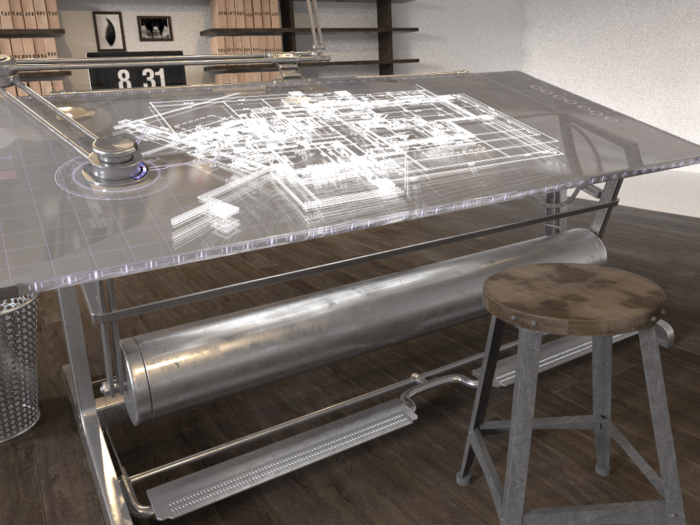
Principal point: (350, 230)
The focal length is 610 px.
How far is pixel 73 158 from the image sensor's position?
1.37 meters

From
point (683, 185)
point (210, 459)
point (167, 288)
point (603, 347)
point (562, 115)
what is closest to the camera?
point (603, 347)

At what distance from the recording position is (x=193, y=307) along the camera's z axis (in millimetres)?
2593

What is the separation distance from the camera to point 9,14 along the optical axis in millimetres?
3911

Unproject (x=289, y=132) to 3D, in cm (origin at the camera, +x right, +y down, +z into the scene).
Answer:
(-17, -27, 166)

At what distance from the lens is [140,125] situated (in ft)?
5.18

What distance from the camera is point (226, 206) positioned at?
1257 mm

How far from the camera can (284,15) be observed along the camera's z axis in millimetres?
5059

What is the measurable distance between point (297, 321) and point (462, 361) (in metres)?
0.61

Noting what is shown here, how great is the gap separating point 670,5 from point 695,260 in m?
3.23

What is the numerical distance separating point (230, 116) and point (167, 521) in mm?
1034

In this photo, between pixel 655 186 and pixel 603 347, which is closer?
pixel 603 347

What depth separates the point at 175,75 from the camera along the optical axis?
4307 mm

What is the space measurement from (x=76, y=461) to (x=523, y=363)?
1.18 metres

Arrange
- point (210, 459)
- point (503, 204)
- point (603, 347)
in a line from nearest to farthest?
point (603, 347)
point (210, 459)
point (503, 204)

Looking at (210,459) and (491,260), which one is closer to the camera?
(210,459)

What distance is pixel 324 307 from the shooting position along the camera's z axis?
156 cm

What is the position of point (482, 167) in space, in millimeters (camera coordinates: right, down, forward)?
(351, -166, 1597)

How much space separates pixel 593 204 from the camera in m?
4.16

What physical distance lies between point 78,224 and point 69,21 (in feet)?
12.5

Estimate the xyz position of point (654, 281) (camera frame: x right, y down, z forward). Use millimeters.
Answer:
(1316, 218, 2616)

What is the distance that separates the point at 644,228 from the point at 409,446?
2523 millimetres

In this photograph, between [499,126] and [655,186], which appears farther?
[655,186]
